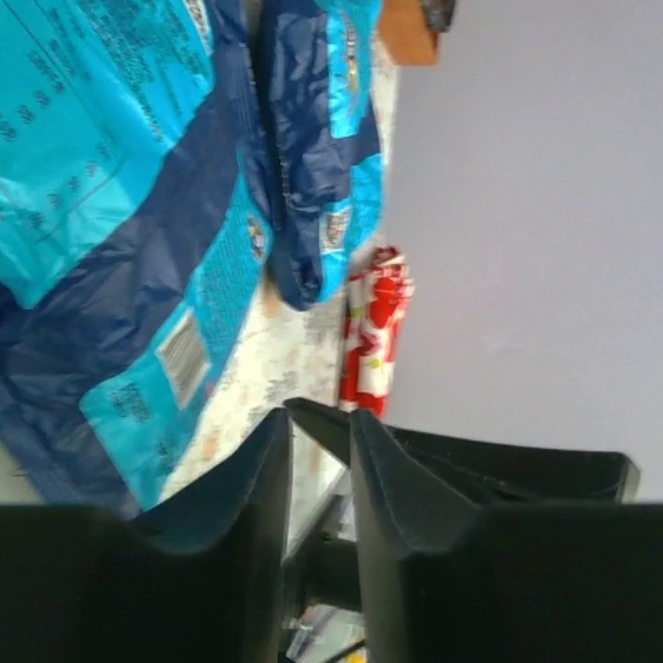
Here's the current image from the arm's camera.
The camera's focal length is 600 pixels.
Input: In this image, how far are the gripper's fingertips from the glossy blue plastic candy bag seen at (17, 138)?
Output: 92 mm
